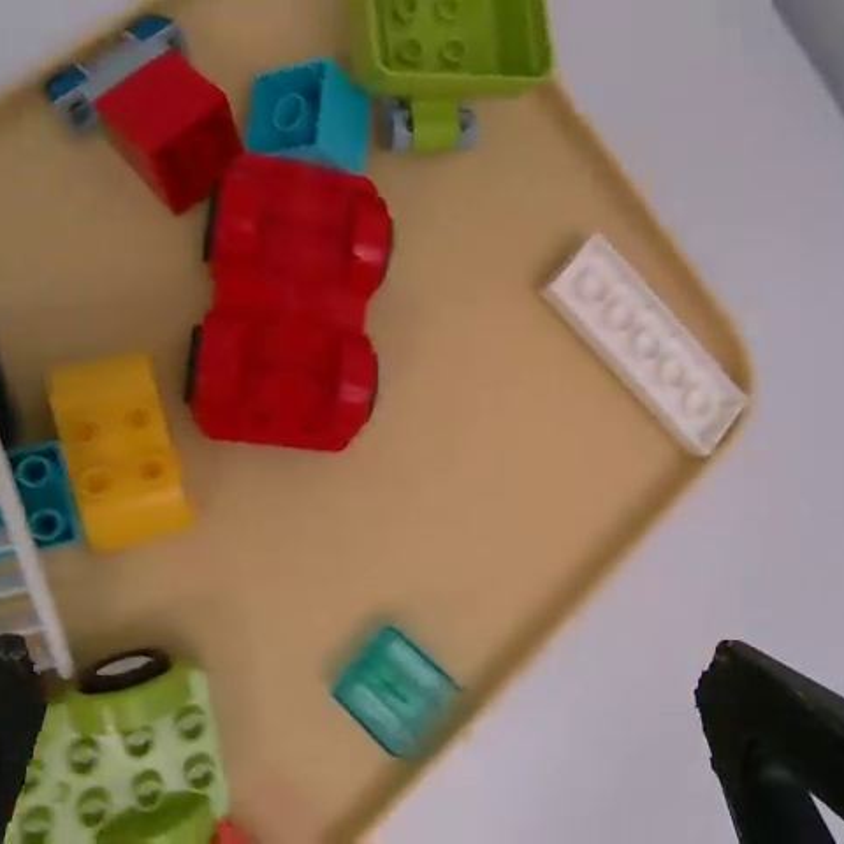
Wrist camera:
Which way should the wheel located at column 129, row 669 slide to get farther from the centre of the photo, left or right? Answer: Left
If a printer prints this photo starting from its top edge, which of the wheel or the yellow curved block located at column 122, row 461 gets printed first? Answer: The yellow curved block
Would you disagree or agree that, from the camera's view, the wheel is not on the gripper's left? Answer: Disagree
